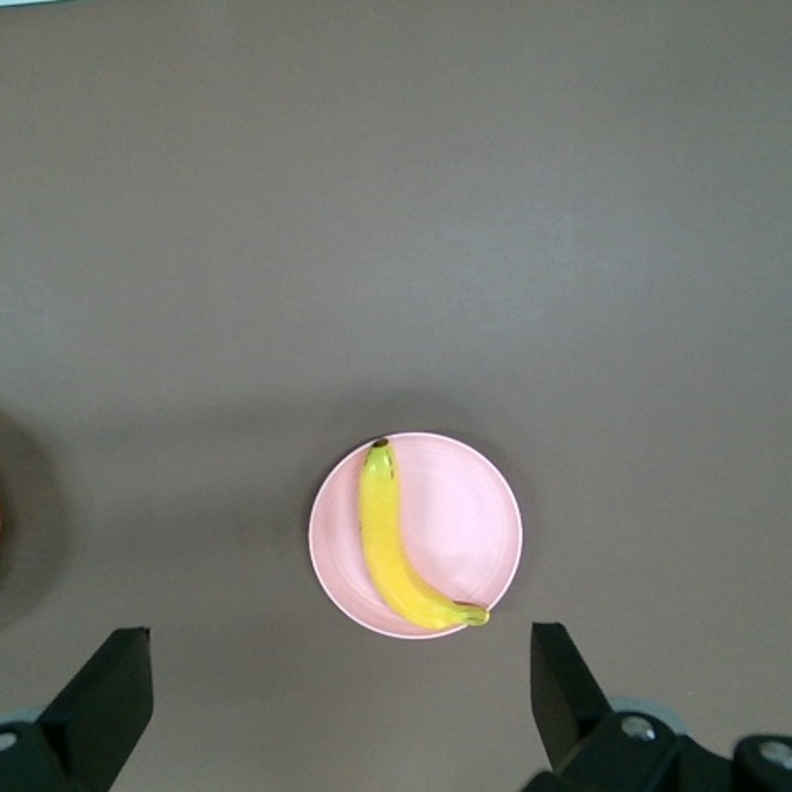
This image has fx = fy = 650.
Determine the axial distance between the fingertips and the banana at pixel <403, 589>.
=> 0.407 m
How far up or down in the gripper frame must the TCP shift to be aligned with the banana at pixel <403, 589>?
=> 0.160 m down
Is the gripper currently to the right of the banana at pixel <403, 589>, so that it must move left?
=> no
